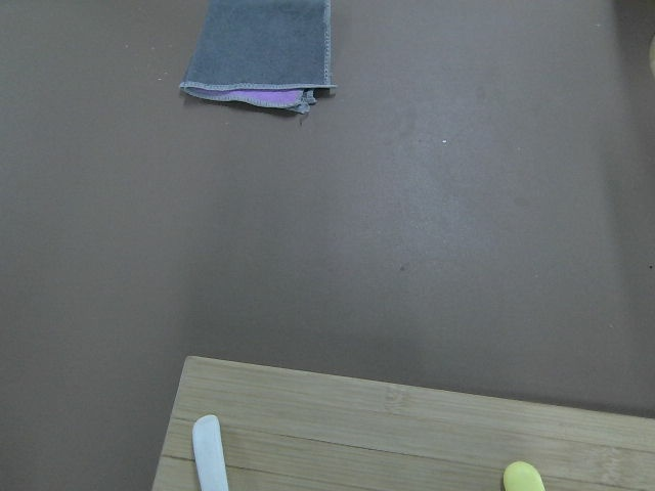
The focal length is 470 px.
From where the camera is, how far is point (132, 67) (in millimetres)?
448

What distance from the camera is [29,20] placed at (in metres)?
0.477

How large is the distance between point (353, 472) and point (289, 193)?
0.212m

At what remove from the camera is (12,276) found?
369mm

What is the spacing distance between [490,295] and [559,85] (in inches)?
8.38

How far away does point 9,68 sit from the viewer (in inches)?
17.83

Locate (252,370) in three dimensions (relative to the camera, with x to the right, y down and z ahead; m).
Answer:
(-0.051, 0.085, 0.317)

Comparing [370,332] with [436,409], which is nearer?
[436,409]

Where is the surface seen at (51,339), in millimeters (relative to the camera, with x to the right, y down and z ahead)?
(-204, 70, 348)

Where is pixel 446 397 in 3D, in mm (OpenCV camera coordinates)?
(76, 99, 306)

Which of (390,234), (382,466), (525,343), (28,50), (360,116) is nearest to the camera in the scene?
(382,466)

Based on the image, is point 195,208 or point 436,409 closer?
point 436,409

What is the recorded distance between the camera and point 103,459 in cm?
31.5

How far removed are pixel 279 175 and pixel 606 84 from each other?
0.993 feet

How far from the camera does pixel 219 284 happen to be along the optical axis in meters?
0.361

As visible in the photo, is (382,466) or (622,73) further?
(622,73)

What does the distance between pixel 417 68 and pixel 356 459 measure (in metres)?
0.335

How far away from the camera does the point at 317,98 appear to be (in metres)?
0.426

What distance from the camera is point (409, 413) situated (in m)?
0.302

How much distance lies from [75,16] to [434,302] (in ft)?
1.478

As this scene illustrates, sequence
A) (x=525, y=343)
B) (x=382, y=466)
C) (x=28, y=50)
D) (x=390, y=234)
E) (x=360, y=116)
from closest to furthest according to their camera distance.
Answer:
(x=382, y=466)
(x=525, y=343)
(x=390, y=234)
(x=360, y=116)
(x=28, y=50)

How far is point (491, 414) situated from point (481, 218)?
0.150 meters

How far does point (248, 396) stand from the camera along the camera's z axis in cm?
31.0
